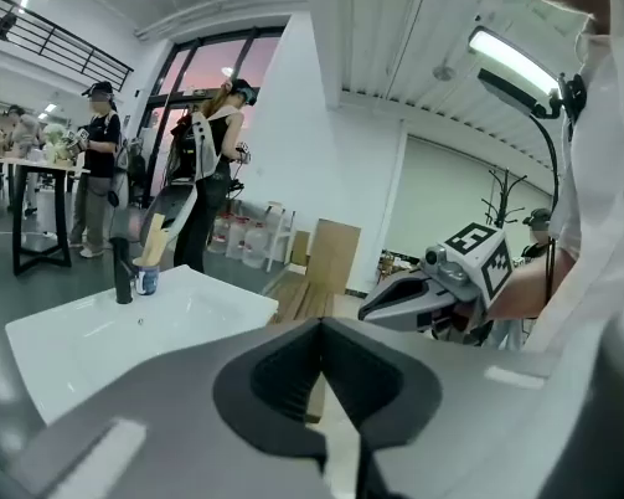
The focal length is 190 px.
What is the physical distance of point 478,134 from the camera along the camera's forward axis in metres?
2.018

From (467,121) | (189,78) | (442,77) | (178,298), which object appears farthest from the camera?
(189,78)

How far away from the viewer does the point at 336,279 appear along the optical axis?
106.12 inches

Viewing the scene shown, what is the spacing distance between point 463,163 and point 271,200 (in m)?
3.152

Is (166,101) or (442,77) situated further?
(166,101)

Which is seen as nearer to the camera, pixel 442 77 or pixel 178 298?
pixel 178 298

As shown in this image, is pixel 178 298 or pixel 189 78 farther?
pixel 189 78

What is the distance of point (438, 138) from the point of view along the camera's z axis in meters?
2.239

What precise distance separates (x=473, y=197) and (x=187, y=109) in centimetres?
579.6

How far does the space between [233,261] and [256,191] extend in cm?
109.6

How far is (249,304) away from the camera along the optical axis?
23.09 inches

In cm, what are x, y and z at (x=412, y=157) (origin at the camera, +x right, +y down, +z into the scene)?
(152.7, -138.2, 240.5)

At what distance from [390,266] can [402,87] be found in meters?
2.440

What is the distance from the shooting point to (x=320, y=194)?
8.524 feet

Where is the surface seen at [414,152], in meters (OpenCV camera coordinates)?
(1.574, -1.465, 2.387)

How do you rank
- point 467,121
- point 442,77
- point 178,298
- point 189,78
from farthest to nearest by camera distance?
point 189,78 > point 467,121 > point 442,77 > point 178,298

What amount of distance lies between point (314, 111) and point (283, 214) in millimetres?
1751

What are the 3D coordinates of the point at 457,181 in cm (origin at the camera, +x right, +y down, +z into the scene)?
(230.6, -102.8, 237.5)

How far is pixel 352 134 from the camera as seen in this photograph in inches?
94.44

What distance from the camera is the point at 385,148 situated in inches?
93.38

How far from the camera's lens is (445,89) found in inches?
58.35

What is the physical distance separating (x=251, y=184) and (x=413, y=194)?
2464 mm

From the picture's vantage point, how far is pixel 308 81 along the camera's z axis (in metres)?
2.310
